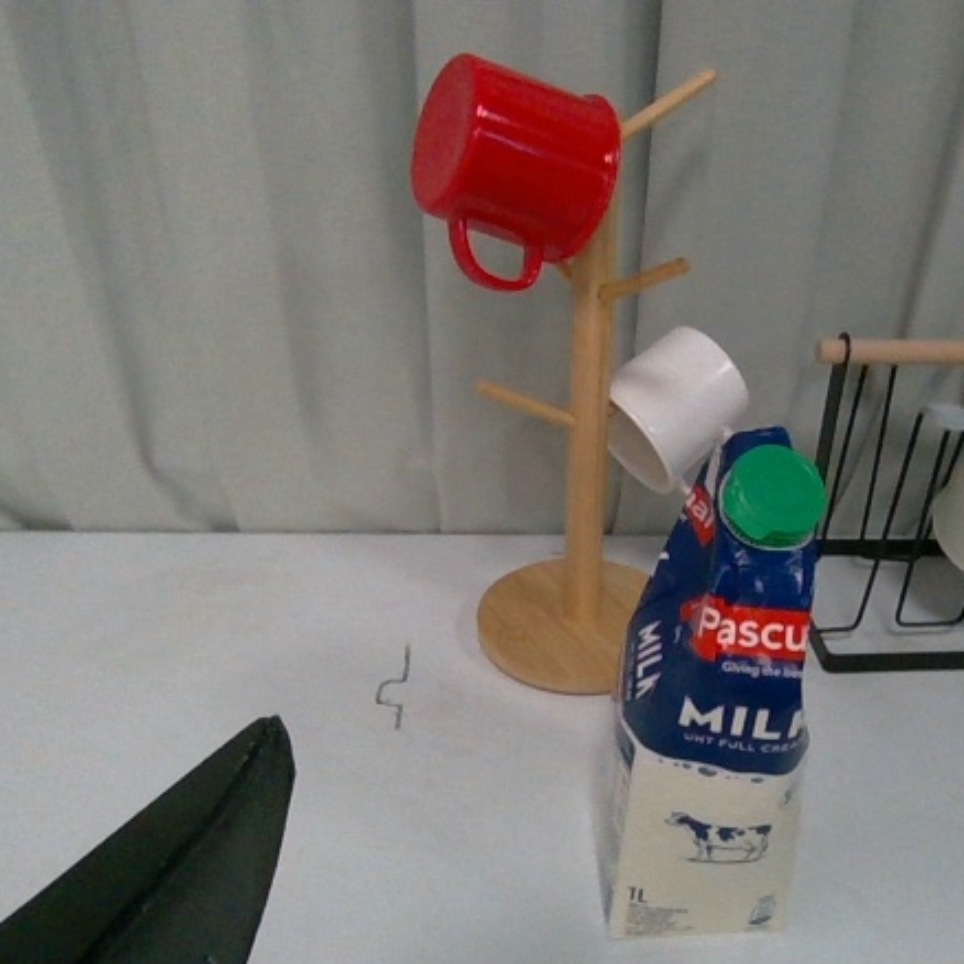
Would a person carrying the wooden mug tree at [551, 621] over to the green cap at [771, 494] have to move it toward the right or the left side of the photo? -> right
Would 3 in of travel straight ahead put the fingertips further forward than the green cap at [771, 494]? (yes/no) -> no
Okay, so there's the green cap at [771, 494]. Is the wooden mug tree at [551, 621] closer to the camera than that, or farther? -> farther
